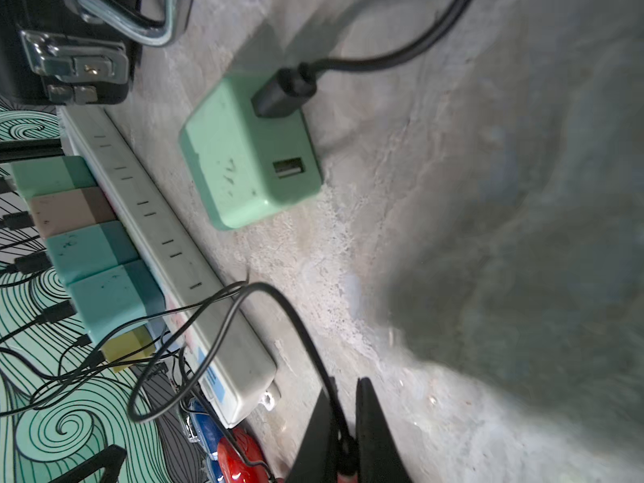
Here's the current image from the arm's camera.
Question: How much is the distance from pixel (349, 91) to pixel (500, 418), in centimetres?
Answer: Straight line: 10.6 centimeters.

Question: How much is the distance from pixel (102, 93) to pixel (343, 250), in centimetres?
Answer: Straight line: 20.0 centimeters.

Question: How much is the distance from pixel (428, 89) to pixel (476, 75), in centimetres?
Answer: Straight line: 1.2 centimeters.

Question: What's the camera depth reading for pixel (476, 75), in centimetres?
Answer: I'd say 5.9 centimeters.

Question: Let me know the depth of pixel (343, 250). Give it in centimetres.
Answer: Approximately 10.6 centimeters.

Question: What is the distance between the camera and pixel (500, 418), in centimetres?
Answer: Depth: 8.1 centimeters.

